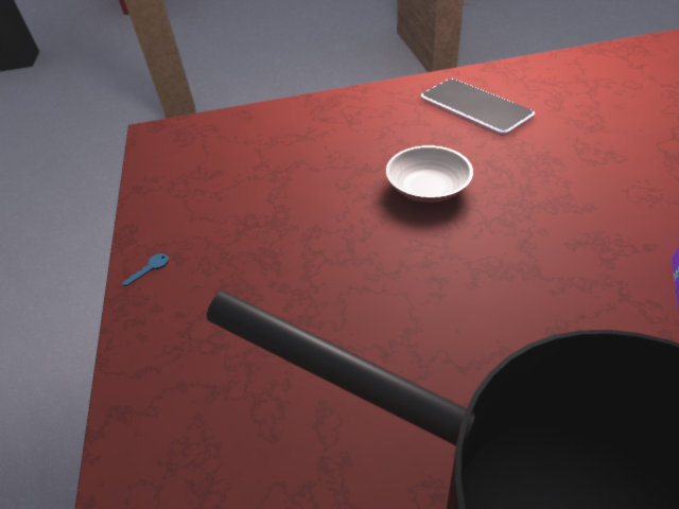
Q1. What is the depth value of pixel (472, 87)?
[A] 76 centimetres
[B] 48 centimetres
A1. A

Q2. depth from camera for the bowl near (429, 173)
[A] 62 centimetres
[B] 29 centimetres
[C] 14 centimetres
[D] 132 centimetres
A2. A

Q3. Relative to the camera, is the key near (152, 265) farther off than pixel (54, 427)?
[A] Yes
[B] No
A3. B

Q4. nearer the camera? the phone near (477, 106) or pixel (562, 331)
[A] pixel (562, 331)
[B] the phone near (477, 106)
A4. A

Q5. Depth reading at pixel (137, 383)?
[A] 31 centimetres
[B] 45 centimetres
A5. B

